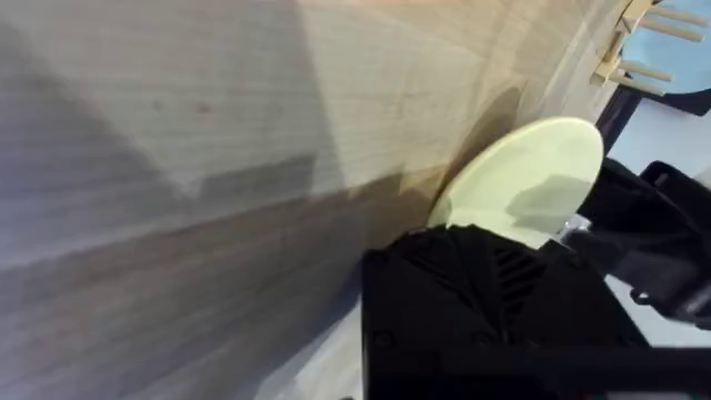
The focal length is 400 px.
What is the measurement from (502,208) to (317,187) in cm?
13.2

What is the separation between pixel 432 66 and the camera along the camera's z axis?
122 millimetres

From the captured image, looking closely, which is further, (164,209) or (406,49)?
(406,49)

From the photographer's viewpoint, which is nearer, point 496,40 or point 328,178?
point 328,178

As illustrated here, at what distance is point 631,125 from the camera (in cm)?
228.6

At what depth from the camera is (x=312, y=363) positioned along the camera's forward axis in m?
0.170

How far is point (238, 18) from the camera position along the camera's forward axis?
6.1cm

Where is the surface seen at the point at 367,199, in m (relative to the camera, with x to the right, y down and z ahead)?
(0.005, -0.002, 0.132)

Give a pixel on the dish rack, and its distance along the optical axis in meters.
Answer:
[621, 66], 0.459 meters

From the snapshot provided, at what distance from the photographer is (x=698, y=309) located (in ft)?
0.799

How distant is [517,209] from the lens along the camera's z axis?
20.8 cm

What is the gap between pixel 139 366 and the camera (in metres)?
0.082

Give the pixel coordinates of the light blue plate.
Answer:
(678, 45)

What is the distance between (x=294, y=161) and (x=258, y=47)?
0.029m

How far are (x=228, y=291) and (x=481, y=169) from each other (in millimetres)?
132

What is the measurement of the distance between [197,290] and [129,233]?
0.025 m

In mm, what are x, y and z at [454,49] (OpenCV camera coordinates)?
(33, -49, 129)

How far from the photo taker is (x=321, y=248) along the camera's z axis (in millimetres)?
123

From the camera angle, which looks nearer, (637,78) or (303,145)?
(303,145)
